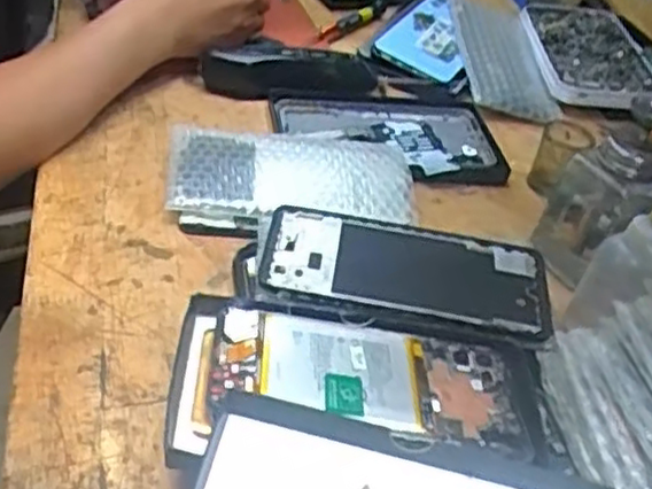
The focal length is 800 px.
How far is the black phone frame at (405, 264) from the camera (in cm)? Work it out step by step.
Edge pixels: (259, 248), (549, 297)
Real size ≈ 17.4 cm
Apparent size = sqrt((549 - 259)^2 + (297 - 248)^2) = 294 px
Depth = focal length * real size / apparent size = 800 * 17.4 / 294 = 47.3 cm
